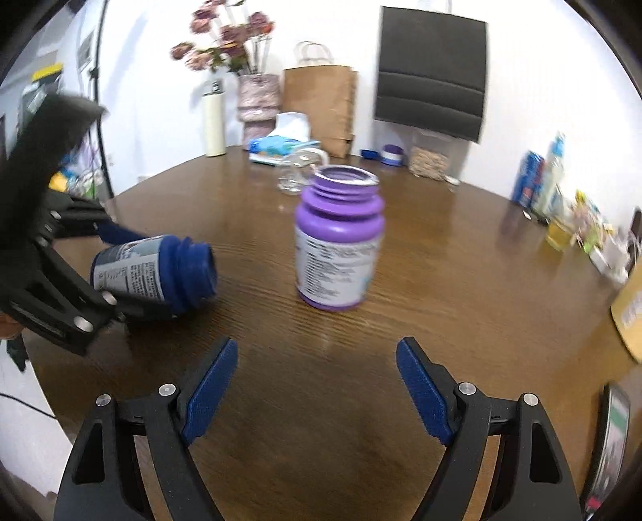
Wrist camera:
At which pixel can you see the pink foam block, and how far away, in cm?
not in view
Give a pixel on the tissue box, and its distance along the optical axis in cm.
(281, 146), 46.7 cm
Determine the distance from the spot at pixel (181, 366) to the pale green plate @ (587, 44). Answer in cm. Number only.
not in the image
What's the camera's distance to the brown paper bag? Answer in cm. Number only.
53.2
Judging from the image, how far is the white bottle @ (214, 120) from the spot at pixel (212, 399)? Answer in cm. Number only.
70.5
